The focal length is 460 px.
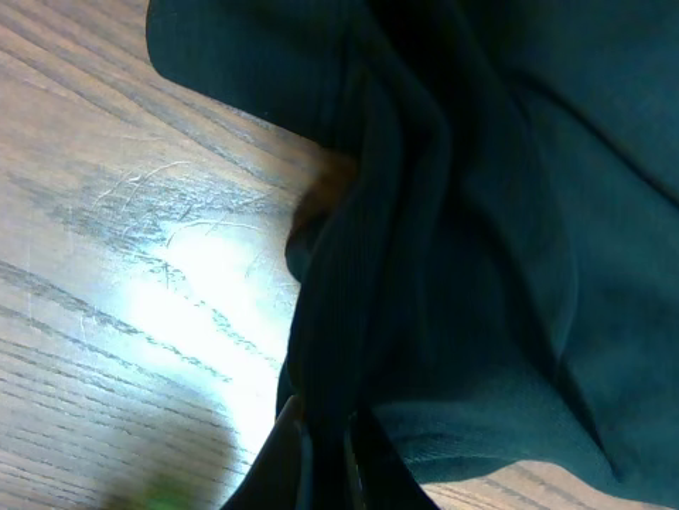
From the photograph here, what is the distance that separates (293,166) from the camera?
0.590 ft

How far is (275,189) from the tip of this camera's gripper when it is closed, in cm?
10.7

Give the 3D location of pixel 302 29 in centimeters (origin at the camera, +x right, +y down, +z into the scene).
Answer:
(-1.4, -8.2, 16.5)

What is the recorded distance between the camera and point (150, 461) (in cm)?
20.0

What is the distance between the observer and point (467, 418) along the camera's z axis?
0.186 metres

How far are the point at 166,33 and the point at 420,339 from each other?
14.7 cm

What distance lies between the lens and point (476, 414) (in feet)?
0.609

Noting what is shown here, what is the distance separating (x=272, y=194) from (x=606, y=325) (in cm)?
15.5

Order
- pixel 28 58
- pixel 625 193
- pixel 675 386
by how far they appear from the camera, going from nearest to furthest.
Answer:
pixel 28 58 < pixel 625 193 < pixel 675 386

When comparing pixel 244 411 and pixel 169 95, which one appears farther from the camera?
pixel 244 411

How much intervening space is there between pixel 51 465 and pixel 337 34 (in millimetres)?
215

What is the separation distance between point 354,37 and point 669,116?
0.129m

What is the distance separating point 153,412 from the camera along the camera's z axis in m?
0.195

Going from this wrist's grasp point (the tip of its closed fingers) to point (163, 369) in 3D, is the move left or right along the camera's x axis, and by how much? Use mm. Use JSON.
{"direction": "left", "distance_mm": 71}

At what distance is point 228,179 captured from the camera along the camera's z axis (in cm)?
17.8

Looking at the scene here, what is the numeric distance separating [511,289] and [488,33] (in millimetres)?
99

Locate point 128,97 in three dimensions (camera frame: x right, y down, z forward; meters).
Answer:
(-0.078, -0.058, 0.167)

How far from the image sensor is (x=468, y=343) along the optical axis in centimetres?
18.3

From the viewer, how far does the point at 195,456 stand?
0.663ft

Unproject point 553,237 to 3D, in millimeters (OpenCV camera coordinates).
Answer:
(86, -7, 187)

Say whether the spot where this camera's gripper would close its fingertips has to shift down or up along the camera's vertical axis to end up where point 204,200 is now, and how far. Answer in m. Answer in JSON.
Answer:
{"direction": "up", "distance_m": 0.055}

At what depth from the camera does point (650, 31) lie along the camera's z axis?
0.176 metres

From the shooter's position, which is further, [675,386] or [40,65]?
[675,386]

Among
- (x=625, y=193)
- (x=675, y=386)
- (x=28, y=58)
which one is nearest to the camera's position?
(x=28, y=58)

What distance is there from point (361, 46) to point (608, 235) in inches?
5.00

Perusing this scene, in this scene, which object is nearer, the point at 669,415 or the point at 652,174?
the point at 652,174

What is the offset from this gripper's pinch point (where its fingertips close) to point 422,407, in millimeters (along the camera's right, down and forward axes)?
(36, 25, 84)
